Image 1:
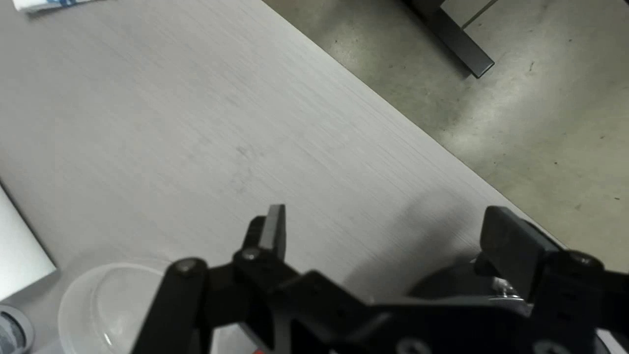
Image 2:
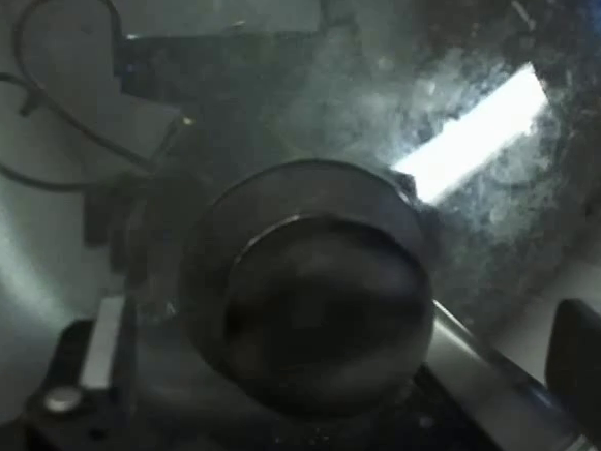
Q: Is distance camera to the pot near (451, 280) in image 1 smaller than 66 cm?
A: Yes
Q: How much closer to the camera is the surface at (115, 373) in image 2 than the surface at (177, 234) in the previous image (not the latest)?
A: 45 cm
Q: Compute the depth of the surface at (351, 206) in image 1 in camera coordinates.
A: Around 53 cm
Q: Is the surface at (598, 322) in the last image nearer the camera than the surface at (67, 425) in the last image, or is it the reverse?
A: The surface at (67, 425) in the last image
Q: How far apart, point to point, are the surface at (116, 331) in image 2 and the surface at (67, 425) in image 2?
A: Around 3 cm
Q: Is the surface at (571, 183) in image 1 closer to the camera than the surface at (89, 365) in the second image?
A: No
